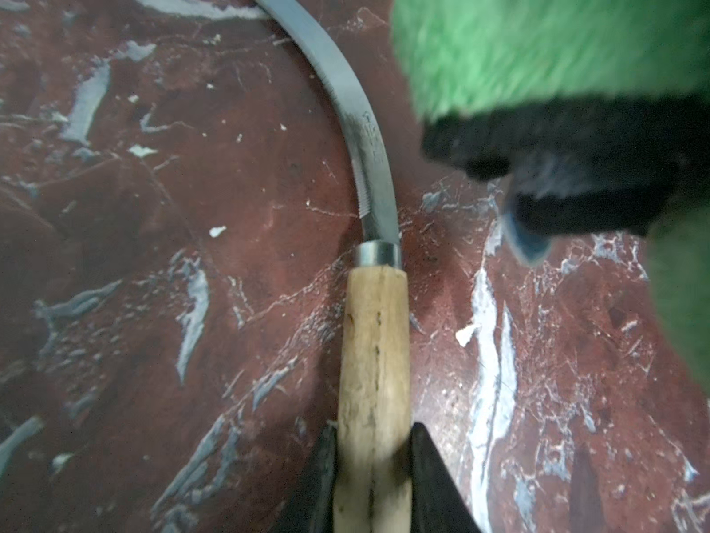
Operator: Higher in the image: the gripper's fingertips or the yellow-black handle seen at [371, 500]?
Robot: The gripper's fingertips are higher in the image.
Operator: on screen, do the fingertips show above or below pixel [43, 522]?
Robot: The fingertips appear above pixel [43, 522] in the frame.
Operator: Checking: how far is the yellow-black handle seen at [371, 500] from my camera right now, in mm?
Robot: The distance between the lens and the yellow-black handle is 76 mm.
